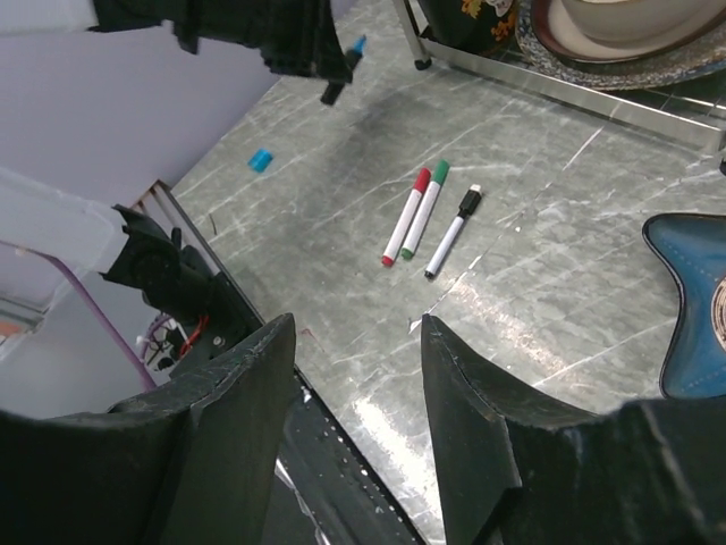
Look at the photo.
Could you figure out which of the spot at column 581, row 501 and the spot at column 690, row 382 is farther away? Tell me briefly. The spot at column 690, row 382, it's more distant.
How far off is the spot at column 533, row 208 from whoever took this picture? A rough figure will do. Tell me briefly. 44 centimetres.
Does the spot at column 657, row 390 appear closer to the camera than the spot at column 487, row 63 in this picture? Yes.
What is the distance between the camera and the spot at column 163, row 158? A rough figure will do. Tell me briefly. Around 74 centimetres.
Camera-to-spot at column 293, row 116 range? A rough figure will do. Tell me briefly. Roughly 68 centimetres.
